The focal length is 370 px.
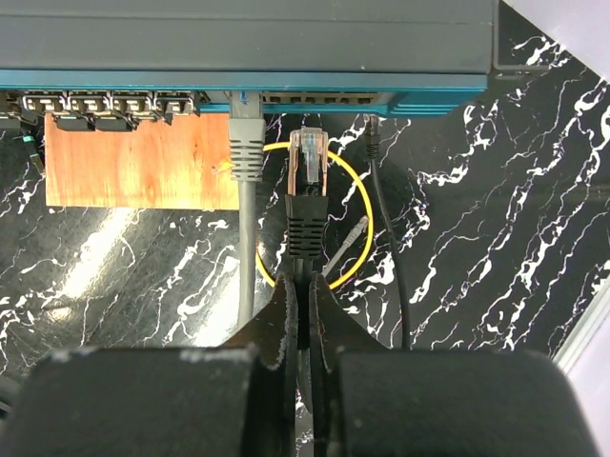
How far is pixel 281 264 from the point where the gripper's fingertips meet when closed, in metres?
0.301

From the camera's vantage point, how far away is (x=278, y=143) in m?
0.430

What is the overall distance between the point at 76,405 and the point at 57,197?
0.462 m

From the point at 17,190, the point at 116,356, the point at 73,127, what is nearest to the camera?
the point at 116,356

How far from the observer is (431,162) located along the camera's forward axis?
17.92 inches

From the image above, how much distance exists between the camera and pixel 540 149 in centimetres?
46.6

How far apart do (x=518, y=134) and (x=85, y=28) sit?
1.588ft

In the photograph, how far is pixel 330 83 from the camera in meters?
0.121

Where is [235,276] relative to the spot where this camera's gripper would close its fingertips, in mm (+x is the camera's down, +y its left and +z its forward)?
(33, 85, 296)

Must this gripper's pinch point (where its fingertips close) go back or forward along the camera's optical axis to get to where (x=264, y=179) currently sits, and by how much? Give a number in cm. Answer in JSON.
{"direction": "forward", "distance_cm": 29.0}

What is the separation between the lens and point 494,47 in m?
0.119

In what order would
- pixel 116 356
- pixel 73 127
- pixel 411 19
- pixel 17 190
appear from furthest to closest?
pixel 17 190
pixel 73 127
pixel 411 19
pixel 116 356

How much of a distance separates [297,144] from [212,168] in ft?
1.040

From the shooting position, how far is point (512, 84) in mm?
132

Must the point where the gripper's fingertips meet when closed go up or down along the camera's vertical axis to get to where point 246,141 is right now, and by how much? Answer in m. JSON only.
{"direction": "up", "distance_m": 0.052}

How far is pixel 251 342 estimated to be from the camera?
0.083 m

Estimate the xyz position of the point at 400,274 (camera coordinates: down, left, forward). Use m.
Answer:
(0.052, -0.114, 0.462)

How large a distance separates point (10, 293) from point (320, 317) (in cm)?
48.1

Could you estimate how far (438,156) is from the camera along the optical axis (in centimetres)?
45.5

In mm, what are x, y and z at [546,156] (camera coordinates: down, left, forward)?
(-96, -301, 467)

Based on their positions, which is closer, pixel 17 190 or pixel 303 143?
pixel 303 143

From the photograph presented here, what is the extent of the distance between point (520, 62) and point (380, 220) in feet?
0.859

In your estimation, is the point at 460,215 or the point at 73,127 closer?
the point at 73,127

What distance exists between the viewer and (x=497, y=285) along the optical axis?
1.555ft

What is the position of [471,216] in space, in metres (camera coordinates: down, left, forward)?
(-0.020, -0.203, 0.465)

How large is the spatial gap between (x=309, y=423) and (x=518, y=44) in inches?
21.15

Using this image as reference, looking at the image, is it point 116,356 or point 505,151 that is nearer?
point 116,356
